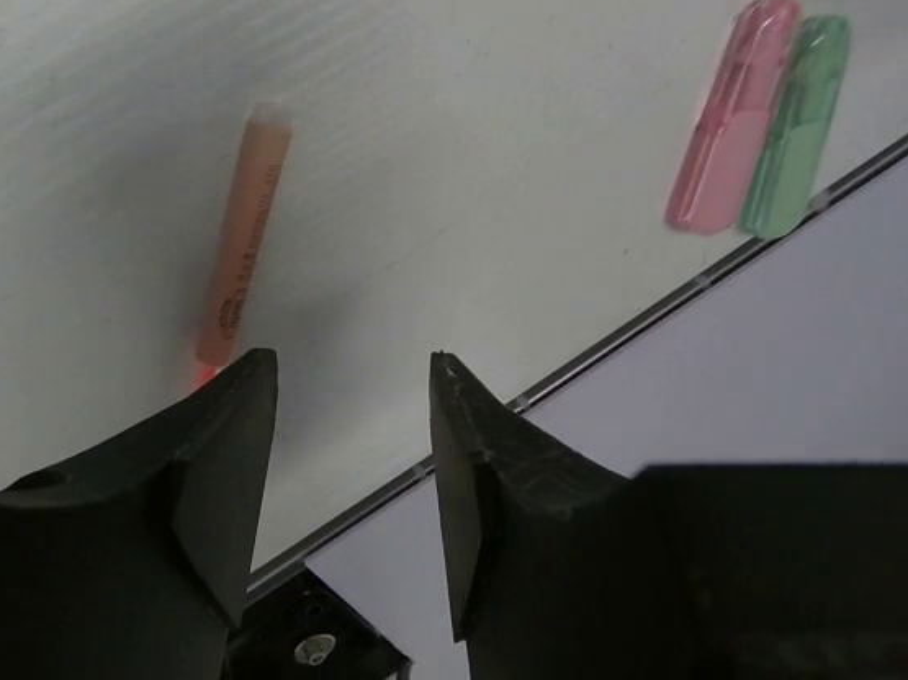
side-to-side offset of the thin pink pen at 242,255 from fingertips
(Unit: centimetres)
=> left: 3.4
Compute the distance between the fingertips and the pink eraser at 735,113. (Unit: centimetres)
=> 17.5
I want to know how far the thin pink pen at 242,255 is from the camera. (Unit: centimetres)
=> 19.2
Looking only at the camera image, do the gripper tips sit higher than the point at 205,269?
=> no
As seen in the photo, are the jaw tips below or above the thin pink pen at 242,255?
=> below
